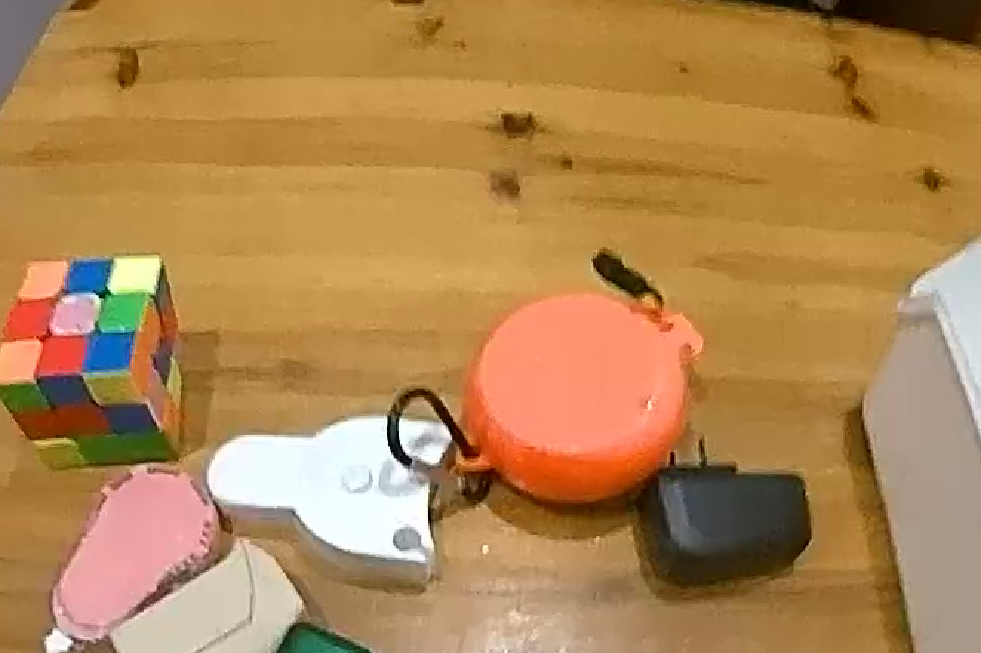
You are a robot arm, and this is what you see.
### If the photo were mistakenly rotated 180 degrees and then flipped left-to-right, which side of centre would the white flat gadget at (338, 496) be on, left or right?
Left

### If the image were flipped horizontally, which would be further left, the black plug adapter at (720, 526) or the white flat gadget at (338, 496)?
The black plug adapter

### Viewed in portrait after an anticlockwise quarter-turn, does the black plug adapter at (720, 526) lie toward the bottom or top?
Top

